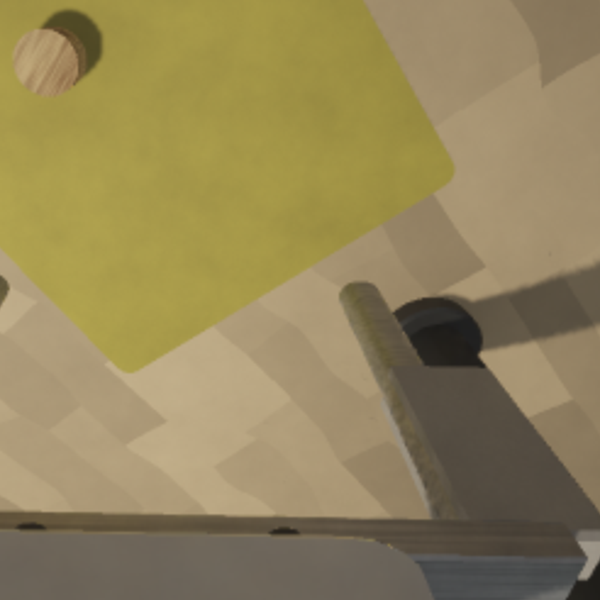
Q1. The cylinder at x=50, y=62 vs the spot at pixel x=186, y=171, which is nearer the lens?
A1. The cylinder at x=50, y=62.

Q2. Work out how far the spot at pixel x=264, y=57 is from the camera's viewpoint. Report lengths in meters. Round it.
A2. 0.37 meters.

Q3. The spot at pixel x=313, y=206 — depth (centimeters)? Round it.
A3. 44 centimeters.

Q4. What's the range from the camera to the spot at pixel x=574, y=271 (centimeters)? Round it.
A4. 52 centimeters.

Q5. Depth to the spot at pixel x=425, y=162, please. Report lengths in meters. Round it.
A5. 0.44 meters.

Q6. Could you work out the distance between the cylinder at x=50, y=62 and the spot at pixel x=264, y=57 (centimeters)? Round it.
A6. 16 centimeters.

